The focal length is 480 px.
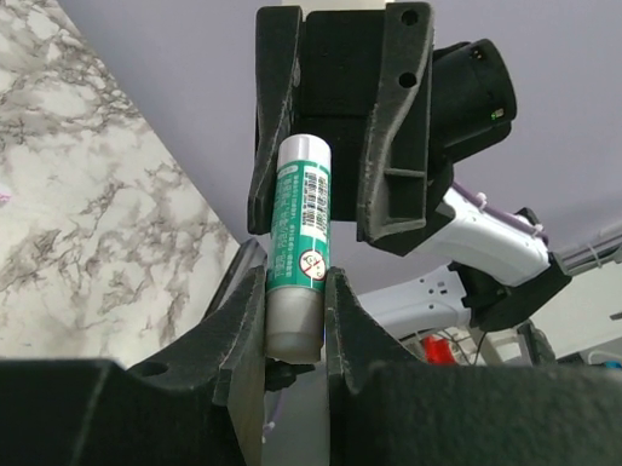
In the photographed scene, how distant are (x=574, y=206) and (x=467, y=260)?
442mm

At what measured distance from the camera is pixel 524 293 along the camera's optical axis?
497mm

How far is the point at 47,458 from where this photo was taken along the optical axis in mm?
31

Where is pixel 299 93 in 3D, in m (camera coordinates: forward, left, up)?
(0.216, 0.005, 0.064)

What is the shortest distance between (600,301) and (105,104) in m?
2.604

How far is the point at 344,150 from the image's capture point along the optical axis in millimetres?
225

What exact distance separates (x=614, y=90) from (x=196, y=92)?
637mm

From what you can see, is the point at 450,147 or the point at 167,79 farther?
the point at 167,79

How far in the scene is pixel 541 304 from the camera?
50.0cm

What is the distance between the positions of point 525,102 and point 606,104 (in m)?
0.119

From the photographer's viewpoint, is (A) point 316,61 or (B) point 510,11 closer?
(A) point 316,61

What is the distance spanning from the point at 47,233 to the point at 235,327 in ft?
1.573

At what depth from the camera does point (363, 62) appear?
21.9 centimetres

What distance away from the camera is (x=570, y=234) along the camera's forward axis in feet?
2.612

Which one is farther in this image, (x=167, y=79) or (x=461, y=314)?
(x=167, y=79)

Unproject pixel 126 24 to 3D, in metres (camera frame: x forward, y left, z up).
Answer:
(0.721, 0.284, 0.321)

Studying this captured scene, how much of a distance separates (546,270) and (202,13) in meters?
0.590

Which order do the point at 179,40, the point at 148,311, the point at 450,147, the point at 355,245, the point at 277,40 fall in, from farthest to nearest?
the point at 355,245 > the point at 179,40 > the point at 148,311 > the point at 450,147 > the point at 277,40

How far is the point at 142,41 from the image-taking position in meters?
0.730

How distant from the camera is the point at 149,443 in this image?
0.047 meters

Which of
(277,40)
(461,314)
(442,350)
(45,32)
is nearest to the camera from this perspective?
(277,40)

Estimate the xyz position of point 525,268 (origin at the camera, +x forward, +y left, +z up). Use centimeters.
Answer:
(46.8, -21.4, -3.5)

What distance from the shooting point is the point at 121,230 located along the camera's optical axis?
0.599m
